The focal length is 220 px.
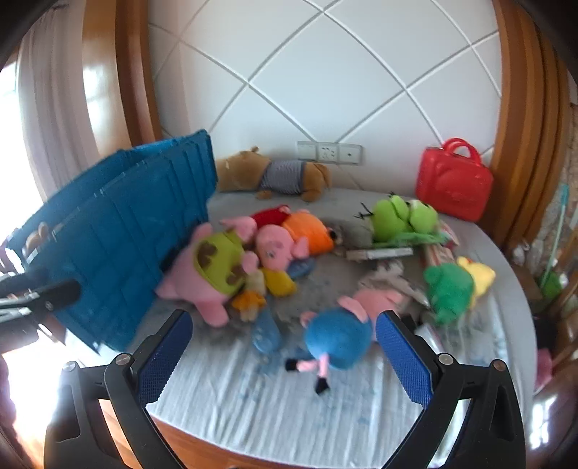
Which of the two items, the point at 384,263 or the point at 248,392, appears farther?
the point at 384,263

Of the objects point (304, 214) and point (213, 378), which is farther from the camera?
point (304, 214)

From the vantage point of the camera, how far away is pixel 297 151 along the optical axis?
2.721ft

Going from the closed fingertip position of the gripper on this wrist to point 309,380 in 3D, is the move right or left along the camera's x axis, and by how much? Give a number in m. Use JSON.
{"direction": "right", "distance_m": 0.042}

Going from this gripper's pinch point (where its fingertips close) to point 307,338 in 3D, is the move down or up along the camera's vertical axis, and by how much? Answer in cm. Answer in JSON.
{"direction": "down", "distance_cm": 11.3}

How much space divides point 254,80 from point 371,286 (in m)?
0.806

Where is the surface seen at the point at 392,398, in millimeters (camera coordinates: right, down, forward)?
(187, 264, 287)

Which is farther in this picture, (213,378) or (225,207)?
(225,207)

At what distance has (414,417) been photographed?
0.814 ft

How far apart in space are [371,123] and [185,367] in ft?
3.054

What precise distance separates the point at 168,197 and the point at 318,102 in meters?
0.629

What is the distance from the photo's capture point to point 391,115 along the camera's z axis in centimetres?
65.4

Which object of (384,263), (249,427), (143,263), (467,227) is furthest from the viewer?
(467,227)

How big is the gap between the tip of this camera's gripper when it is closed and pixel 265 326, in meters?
0.311

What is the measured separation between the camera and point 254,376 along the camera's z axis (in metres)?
0.344

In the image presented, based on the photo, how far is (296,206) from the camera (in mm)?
755

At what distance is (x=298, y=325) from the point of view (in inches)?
16.62

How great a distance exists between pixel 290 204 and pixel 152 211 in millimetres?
488

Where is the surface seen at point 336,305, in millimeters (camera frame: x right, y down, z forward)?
(110, 124, 453)

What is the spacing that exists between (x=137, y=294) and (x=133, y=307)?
0.030m

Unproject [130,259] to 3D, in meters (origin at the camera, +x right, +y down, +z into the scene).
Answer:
(-0.277, 0.023, 0.330)

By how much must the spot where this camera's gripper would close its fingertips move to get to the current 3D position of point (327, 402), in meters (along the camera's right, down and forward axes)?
(0.070, 0.225, 0.172)

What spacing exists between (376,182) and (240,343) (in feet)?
2.593

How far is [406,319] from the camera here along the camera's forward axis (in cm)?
37.8

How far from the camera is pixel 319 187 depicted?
762mm

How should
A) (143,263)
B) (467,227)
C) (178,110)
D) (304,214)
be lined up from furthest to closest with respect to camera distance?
(178,110), (467,227), (304,214), (143,263)

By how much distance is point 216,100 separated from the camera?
73.6 cm
